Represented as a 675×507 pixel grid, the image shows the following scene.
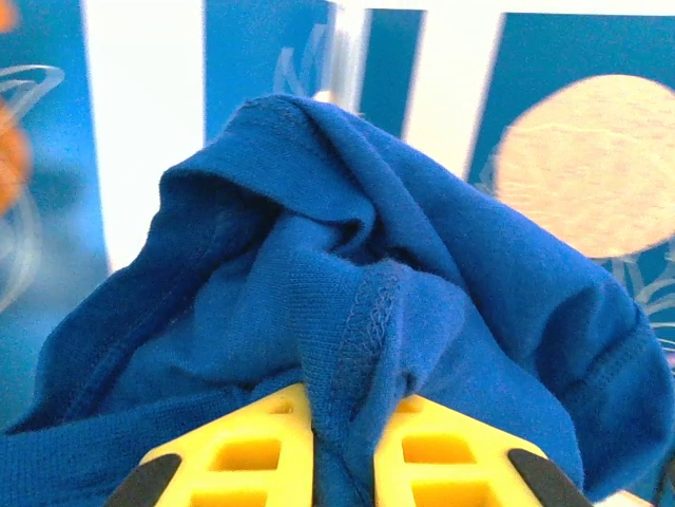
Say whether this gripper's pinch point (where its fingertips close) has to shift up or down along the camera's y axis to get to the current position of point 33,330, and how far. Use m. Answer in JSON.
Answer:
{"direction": "down", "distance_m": 0.043}

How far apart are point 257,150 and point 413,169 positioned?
0.155 feet

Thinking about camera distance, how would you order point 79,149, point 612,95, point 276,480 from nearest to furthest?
point 276,480, point 79,149, point 612,95

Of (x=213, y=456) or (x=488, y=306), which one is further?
(x=488, y=306)

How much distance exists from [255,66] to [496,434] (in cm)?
57.5

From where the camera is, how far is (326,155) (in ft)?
0.385

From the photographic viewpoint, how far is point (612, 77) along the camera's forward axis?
497 millimetres

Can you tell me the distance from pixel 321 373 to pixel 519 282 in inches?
2.81

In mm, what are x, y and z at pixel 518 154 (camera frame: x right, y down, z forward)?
(249, -135, 570)

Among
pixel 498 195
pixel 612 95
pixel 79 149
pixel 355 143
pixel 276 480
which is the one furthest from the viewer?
pixel 498 195

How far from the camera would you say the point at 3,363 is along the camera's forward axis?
1.321 feet

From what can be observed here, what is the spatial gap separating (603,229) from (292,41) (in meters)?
0.499

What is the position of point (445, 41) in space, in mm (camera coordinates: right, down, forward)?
(151, -296, 578)

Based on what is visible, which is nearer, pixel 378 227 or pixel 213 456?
pixel 213 456

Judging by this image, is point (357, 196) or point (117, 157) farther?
point (117, 157)

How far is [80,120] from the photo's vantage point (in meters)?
0.396

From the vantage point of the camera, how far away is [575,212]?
0.555m

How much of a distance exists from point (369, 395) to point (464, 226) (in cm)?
6.8

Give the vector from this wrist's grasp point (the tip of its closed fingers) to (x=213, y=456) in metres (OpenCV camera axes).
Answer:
(-0.021, -0.002, -0.028)

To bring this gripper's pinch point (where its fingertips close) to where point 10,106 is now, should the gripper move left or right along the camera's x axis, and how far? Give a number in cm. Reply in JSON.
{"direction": "left", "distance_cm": 27.9}

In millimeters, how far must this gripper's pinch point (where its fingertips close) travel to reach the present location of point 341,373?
24

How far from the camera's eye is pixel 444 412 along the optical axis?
0.251ft

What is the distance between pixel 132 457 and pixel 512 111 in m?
0.592

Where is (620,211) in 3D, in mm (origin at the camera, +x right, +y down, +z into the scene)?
(363, -53, 528)

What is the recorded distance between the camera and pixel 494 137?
1.903ft

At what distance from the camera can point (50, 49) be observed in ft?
1.180

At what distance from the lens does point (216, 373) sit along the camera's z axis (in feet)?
0.346
